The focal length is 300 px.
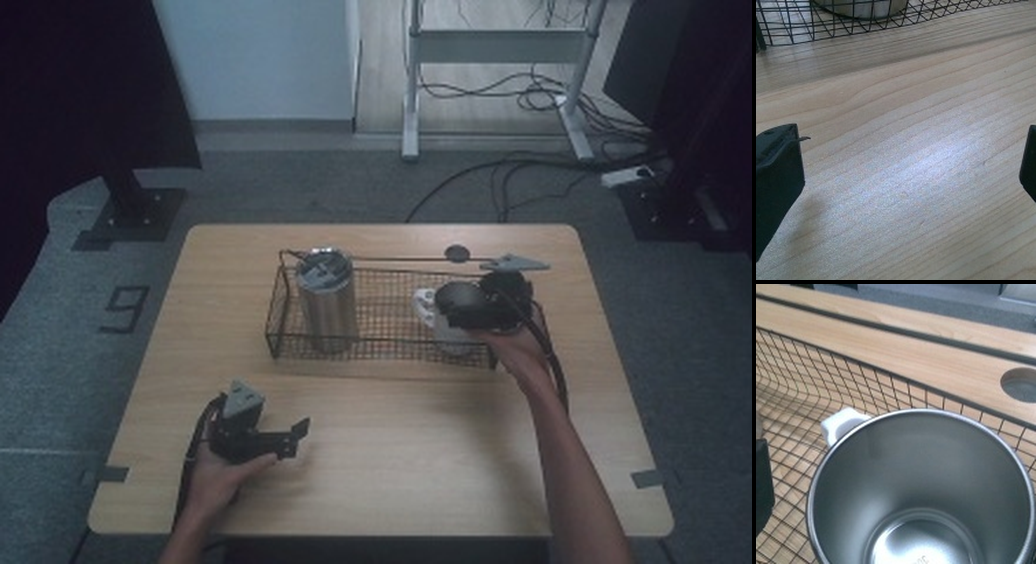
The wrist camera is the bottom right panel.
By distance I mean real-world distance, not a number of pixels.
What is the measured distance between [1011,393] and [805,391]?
0.686 ft

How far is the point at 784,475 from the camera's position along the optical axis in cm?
24.5

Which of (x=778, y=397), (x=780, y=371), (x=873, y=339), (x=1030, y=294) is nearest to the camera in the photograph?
(x=778, y=397)

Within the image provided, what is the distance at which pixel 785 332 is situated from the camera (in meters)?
0.387

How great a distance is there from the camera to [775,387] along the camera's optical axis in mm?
318

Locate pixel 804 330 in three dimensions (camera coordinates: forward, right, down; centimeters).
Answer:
(38.7, -11.9, -12.2)

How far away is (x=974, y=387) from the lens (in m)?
0.298

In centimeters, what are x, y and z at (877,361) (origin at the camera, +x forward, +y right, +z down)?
(33.5, -2.1, -7.0)

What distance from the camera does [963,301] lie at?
1.687 meters

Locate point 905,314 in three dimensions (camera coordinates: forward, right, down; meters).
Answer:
(0.395, 0.011, -0.143)

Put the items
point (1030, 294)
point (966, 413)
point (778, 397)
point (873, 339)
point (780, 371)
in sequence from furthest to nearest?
point (1030, 294), point (873, 339), point (780, 371), point (778, 397), point (966, 413)

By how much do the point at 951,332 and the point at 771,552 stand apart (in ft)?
0.974

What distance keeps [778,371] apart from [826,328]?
0.300 ft

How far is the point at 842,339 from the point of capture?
0.368 m

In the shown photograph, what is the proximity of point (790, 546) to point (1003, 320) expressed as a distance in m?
1.601

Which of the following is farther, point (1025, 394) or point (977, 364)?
point (977, 364)

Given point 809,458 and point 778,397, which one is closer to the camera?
point 809,458

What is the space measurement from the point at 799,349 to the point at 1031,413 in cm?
26.8

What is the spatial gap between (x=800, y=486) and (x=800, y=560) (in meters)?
0.058

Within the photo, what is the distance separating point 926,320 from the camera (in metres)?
0.382

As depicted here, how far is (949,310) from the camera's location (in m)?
1.635

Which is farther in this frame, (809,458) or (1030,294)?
(1030,294)

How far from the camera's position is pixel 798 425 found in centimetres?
27.9
